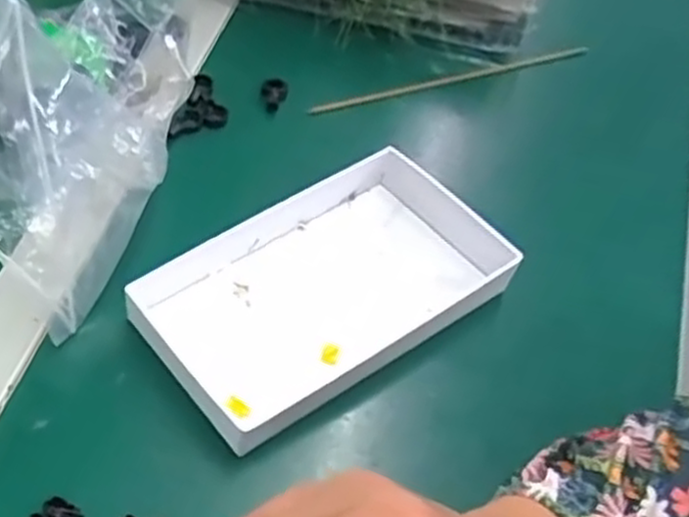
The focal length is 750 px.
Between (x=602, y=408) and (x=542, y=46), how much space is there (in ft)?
0.881

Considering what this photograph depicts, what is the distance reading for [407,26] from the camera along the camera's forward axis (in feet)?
1.811

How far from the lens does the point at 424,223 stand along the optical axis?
453mm

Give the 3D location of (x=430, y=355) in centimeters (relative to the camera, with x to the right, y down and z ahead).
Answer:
(4.2, 5.1, 40.1)

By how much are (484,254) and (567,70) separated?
0.645 feet

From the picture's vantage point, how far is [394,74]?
56.0 centimetres

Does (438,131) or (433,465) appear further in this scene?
(438,131)

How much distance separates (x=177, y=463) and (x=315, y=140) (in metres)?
0.238

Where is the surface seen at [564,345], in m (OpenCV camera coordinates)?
(0.108, 0.047, 0.416)

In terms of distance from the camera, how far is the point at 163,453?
334 millimetres

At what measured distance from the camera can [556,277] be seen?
44.0 cm

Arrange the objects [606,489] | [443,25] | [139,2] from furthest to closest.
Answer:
1. [443,25]
2. [139,2]
3. [606,489]

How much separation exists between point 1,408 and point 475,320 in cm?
24.7

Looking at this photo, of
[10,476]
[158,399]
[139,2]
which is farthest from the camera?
[139,2]

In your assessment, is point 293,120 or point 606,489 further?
point 293,120

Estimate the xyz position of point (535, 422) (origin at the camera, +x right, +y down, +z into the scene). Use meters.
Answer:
(0.090, 0.080, 0.383)

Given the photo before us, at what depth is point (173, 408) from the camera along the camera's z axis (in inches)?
13.80

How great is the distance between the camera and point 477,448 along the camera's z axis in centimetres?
36.5

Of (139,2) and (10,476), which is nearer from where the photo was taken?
(10,476)

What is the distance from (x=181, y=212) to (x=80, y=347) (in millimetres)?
109

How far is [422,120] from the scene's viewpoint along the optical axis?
51.0 cm

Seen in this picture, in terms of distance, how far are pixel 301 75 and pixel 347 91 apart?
33 millimetres

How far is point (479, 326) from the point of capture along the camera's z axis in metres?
0.417
